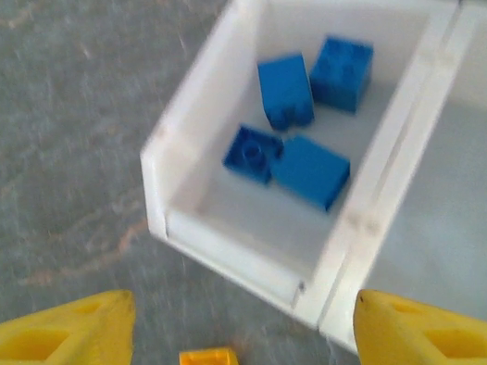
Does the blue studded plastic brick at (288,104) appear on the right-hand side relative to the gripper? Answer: Yes
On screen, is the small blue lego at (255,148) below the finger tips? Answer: No
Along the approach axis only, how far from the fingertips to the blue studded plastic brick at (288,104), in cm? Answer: Around 16.4 centimeters
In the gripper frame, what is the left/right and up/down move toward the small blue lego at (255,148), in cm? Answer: 0.7 centimeters to the right, 2.1 centimeters down
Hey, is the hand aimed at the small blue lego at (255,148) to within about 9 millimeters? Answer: No
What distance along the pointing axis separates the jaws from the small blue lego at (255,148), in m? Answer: Around 0.159 meters
